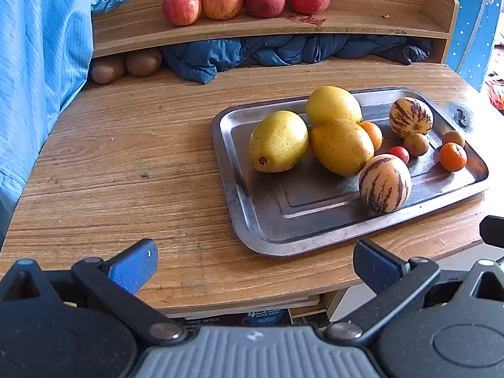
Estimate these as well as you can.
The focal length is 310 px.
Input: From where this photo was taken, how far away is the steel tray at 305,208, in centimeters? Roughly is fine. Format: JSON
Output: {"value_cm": 27}
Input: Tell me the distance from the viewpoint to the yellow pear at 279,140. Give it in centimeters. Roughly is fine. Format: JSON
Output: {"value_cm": 27}
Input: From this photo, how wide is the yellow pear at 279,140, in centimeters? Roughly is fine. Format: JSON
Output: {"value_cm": 6}
